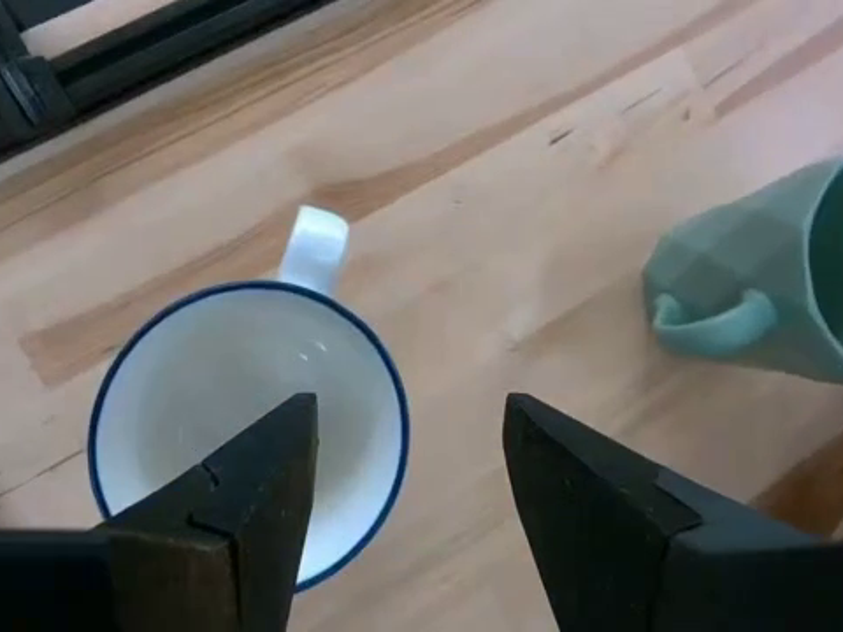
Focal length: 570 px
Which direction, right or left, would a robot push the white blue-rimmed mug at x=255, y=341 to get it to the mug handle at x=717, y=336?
right

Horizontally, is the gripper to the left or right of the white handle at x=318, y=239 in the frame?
right

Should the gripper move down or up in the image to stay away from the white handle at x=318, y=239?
down

